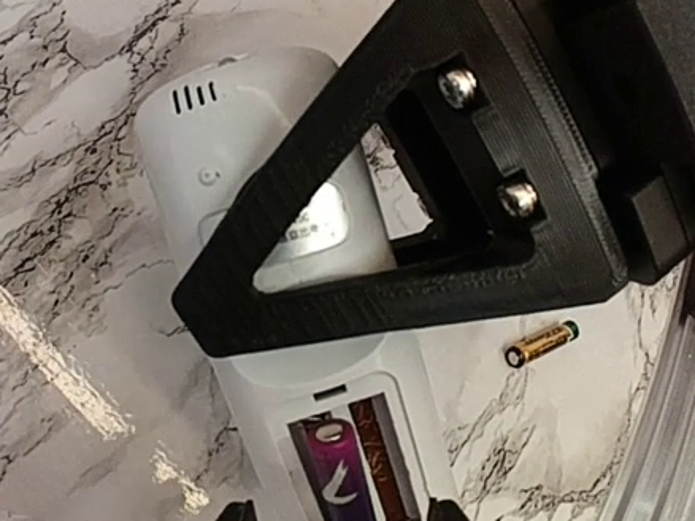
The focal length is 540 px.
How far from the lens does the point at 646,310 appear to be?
281 millimetres

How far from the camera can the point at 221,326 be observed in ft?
0.314

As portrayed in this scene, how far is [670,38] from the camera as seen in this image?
6.2 centimetres

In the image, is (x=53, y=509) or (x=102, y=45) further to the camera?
(x=102, y=45)

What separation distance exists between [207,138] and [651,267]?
0.273 ft

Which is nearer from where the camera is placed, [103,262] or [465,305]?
[465,305]

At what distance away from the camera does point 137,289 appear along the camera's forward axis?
0.179m

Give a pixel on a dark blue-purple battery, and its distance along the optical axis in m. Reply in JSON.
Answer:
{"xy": [343, 483], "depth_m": 0.112}

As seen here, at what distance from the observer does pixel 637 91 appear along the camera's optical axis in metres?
0.071

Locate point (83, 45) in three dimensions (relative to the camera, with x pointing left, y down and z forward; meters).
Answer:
(0.117, -0.095, 0.204)

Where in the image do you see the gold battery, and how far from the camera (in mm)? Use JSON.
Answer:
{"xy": [541, 340], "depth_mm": 230}

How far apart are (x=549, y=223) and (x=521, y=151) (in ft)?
0.042

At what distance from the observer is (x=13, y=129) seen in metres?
0.180

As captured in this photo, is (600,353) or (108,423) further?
(600,353)

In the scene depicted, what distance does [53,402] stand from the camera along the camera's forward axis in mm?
154

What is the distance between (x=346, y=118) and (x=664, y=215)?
56mm

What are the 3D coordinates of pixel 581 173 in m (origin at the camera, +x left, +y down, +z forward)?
(-0.038, -0.014, 0.081)

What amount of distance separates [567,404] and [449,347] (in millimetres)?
71

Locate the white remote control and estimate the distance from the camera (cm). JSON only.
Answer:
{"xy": [297, 380], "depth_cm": 10.5}

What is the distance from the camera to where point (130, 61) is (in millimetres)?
210
